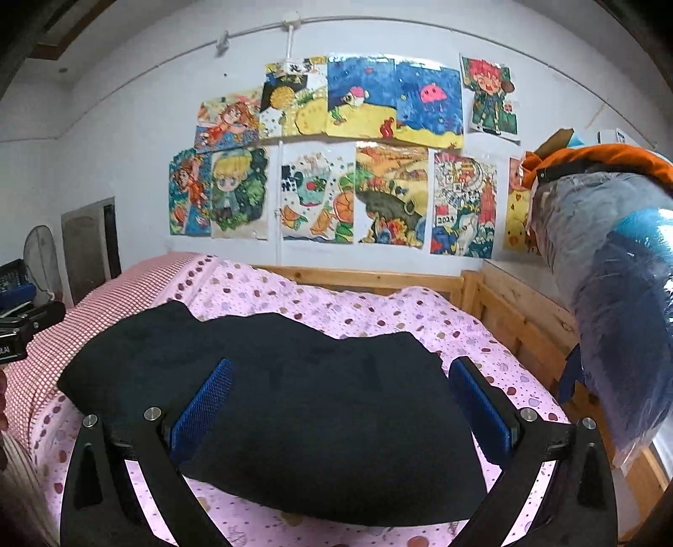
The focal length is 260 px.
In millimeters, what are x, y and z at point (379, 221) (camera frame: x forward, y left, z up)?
(883, -146, 217)

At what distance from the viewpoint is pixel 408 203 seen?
85.2 cm

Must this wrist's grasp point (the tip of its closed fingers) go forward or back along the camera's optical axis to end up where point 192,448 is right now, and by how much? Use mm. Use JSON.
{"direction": "back", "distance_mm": 65}

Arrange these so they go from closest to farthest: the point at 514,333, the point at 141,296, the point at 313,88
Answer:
1. the point at 141,296
2. the point at 514,333
3. the point at 313,88

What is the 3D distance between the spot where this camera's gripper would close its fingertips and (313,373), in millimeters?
160

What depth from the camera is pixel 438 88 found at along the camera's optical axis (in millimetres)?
698

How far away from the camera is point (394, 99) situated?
0.737 meters

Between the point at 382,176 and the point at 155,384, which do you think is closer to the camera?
the point at 155,384

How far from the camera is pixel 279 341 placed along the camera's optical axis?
31.8 cm

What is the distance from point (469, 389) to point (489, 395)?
1.2cm

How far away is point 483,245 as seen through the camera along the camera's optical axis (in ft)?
2.824

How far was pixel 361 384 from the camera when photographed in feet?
0.891

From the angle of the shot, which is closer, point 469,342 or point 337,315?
point 469,342

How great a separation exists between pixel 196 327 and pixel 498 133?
1.101 metres

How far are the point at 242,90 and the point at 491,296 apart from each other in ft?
3.899

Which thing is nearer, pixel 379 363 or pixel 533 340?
pixel 379 363

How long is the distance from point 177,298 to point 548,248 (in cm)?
84.9

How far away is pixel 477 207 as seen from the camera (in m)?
0.823

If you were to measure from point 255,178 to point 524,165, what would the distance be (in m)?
0.890

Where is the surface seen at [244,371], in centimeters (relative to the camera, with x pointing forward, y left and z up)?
(25.1, 10.0, -9.3)

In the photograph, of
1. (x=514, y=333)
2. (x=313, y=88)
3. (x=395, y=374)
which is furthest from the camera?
(x=313, y=88)

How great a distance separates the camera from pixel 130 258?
1060 mm

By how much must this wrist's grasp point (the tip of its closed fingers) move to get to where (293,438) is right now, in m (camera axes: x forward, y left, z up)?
(0.055, 0.038, -0.091)

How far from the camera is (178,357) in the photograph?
25.7 centimetres

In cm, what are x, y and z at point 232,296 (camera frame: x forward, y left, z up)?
(60.0, 26.0, -3.2)

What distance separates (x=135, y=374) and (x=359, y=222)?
80.9 centimetres

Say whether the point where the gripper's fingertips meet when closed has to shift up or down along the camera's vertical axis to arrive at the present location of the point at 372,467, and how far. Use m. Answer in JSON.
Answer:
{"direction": "down", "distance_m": 0.113}
